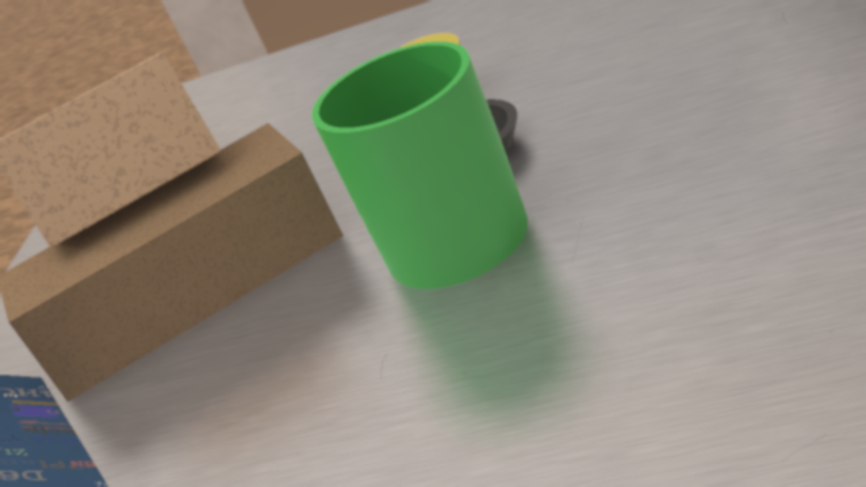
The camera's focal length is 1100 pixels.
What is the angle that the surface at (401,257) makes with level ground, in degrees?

88

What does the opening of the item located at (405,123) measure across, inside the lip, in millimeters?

54

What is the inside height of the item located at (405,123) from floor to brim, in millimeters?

67

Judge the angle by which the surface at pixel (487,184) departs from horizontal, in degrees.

89

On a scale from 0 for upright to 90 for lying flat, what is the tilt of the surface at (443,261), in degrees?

2

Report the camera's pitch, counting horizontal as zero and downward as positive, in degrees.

31

